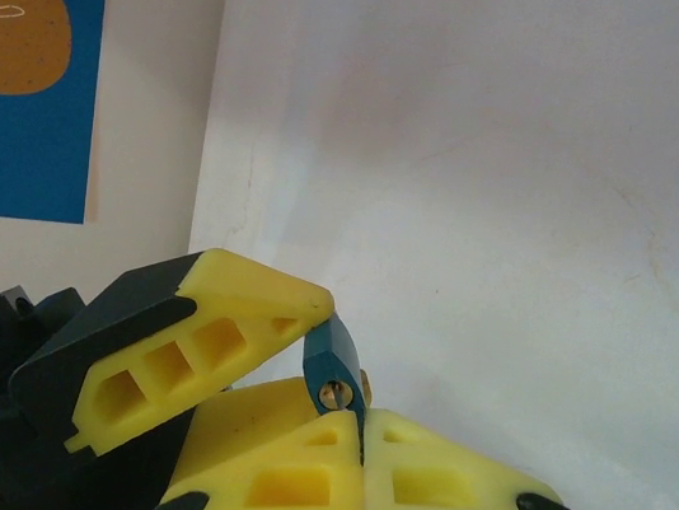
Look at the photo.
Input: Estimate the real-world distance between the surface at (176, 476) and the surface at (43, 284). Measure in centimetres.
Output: 63.4 centimetres
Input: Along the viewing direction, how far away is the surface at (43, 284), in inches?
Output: 26.1 inches
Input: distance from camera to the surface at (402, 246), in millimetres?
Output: 269 millimetres
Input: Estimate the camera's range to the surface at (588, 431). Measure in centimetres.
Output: 16.8 centimetres
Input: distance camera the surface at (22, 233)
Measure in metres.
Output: 0.636 metres
